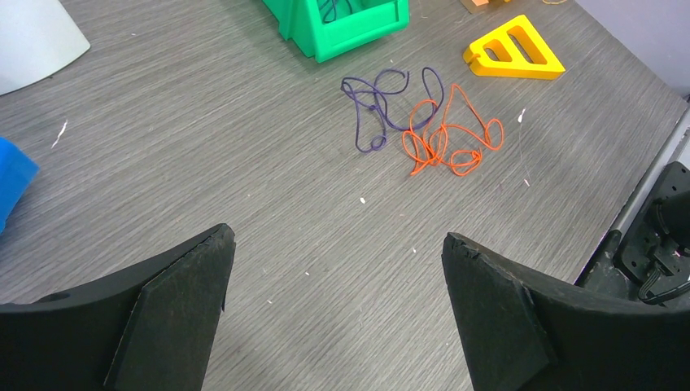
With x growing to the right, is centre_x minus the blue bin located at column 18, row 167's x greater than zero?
Yes
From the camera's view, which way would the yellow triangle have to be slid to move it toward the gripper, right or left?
Left
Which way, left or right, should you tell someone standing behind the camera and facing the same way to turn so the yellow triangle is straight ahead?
Right
